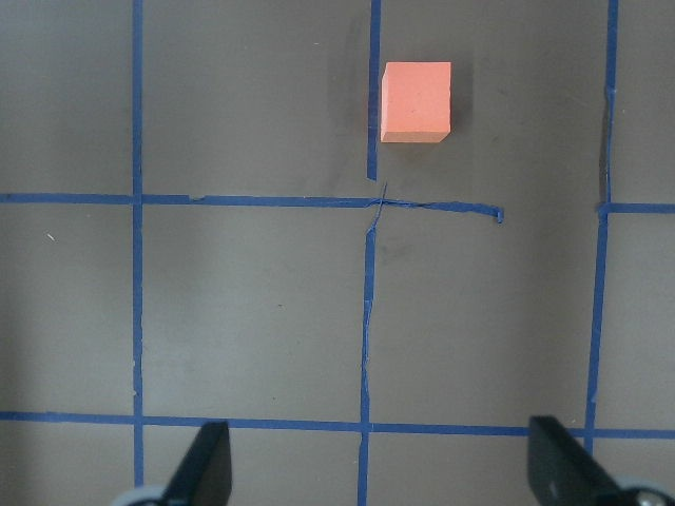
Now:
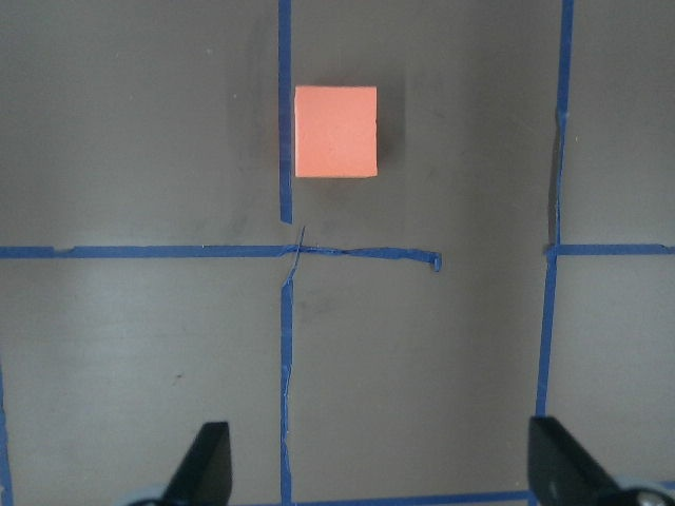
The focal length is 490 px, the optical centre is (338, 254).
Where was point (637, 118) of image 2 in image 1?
out of view
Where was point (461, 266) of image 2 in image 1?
[520, 219]
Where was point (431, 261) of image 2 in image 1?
[495, 215]
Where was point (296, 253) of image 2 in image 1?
[380, 205]
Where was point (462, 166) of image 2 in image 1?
[521, 133]
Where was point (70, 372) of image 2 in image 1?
[195, 298]
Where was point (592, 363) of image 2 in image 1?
[643, 312]
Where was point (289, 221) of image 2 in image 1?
[374, 179]
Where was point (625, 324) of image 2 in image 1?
[674, 277]
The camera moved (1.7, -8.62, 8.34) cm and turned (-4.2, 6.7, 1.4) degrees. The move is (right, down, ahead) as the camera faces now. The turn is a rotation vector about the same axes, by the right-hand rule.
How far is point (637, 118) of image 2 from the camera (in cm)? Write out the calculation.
Match in image 1: out of view, so can't triangulate
Depth ≈ 42.0 cm
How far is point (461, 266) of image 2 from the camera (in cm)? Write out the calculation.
Match in image 1: (520, 219)
Lens distortion: small
With the camera's turn undone = (520, 219) rotated by (4.2, -6.7, -1.4) degrees = (457, 181)
Shift in y = 181 − 266 = -85 px
Pixels from centre = 181 − 254 = -73 px
Depth = (focal length × move down − pixels from centre × move ahead) ÷ shift = (490 × (-8.62) − (-73) × 8.34) ÷ (-85) = (-4223.8 − (-608.82)) ÷ (-85) = -3614.98 ÷ (-85) = 42.5 cm
